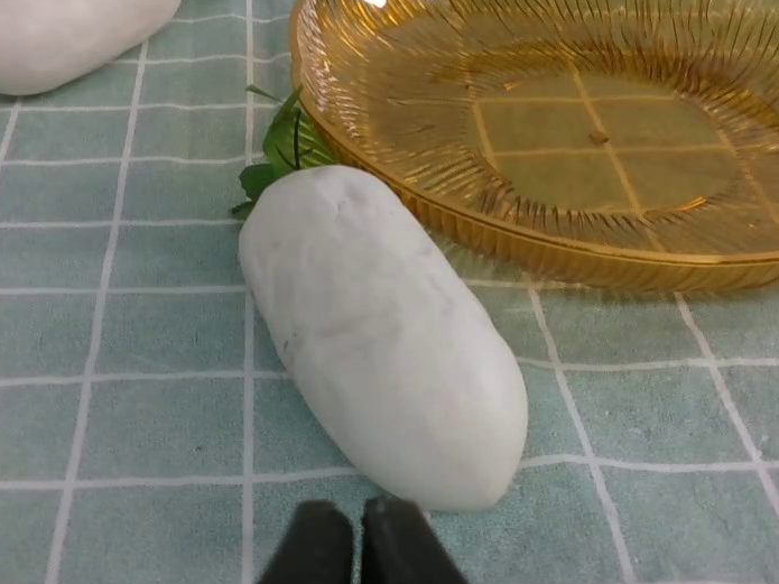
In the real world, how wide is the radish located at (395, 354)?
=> To grasp the radish located at (395, 354), the gripper must open about 0.05 metres.
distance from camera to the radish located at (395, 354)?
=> Along the camera's viewing axis, the radish located at (395, 354) is 0.25 metres out.
